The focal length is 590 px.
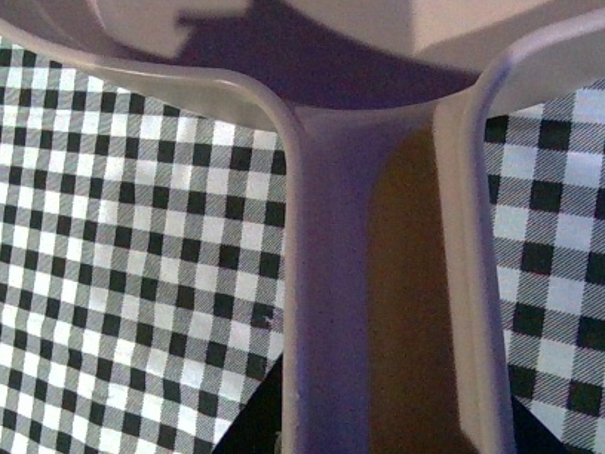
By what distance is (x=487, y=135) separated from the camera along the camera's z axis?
20.0 centimetres

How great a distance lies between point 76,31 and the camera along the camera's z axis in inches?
6.82

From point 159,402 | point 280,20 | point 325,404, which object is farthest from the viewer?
point 159,402

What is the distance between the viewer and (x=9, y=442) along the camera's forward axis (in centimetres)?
29.7

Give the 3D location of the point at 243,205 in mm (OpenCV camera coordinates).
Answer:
(-24, -9, 243)

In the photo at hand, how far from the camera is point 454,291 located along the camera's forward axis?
80mm

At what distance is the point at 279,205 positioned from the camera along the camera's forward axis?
0.772 feet

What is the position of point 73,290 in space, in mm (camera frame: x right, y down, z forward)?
(-108, 30, 283)

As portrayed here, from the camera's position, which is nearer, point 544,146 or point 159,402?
point 544,146

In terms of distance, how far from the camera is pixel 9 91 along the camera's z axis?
0.315 metres

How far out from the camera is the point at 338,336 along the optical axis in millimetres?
86

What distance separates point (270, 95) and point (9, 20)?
0.074 m

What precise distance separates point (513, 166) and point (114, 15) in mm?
138

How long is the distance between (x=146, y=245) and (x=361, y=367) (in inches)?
7.62

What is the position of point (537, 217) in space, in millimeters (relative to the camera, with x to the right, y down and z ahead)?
(77, -3, 191)

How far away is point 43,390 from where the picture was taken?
11.35 inches

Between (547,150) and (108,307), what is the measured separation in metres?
0.197

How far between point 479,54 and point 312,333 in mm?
105

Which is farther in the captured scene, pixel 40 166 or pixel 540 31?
pixel 40 166

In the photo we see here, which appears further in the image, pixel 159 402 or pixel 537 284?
pixel 159 402

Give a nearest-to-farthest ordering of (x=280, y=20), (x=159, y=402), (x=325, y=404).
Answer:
(x=325, y=404)
(x=280, y=20)
(x=159, y=402)

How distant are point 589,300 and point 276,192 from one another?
12.0cm

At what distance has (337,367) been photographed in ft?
0.273
